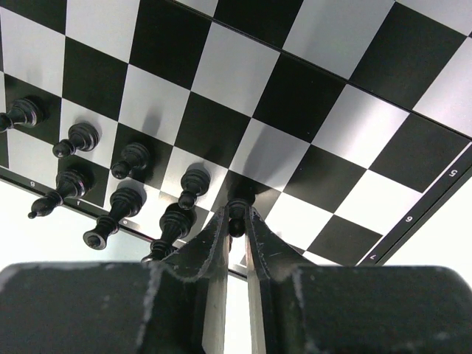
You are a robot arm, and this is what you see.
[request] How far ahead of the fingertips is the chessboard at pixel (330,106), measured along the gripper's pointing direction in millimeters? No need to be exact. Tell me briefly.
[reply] Looks like 25 mm.
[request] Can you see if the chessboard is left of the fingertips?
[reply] No
